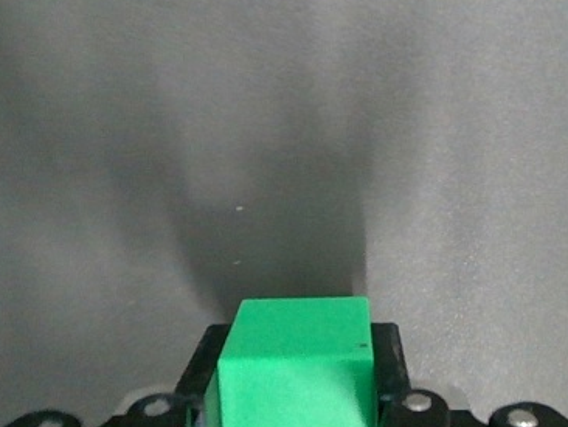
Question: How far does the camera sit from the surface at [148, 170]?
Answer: 6.8in.

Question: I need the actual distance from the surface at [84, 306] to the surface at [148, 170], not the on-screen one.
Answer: 1.8in.

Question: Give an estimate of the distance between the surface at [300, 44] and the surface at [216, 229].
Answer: 2.3in.

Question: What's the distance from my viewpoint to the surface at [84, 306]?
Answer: 7.3in.

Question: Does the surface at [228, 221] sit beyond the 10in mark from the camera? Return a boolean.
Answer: False

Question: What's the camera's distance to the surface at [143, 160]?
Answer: 6.8in.

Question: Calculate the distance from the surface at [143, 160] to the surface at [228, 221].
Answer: 1.2in.

